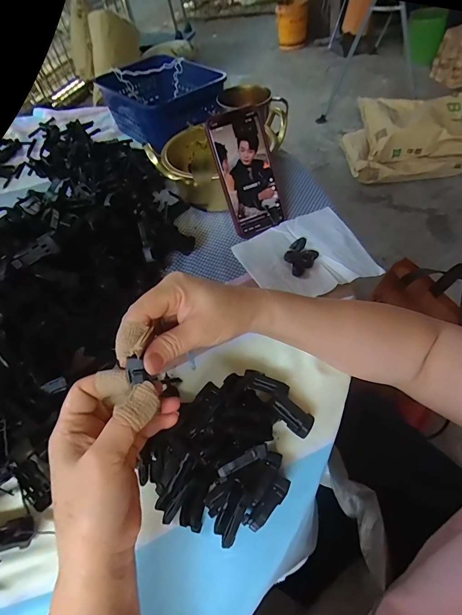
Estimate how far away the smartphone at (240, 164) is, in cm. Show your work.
Edges: (230, 110), (255, 235)
Actual size parallel to the image plane ≈ 17.2 cm
Size in the image = √((255 - 230)² + (235 - 110)²) = 127 px
Focal length ≈ 340 px
Distance = focal length × actual size / size in the image = 340 × 17.2 / 127 = 46.0 cm
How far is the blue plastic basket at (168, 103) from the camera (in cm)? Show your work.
Edges: (120, 130), (222, 71)
Actual size parallel to the image plane ≈ 23.9 cm
Size in the image = √((222 - 120)² + (130 - 71)²) = 118 px
Distance = focal length × actual size / size in the image = 340 × 23.9 / 118 = 68.9 cm
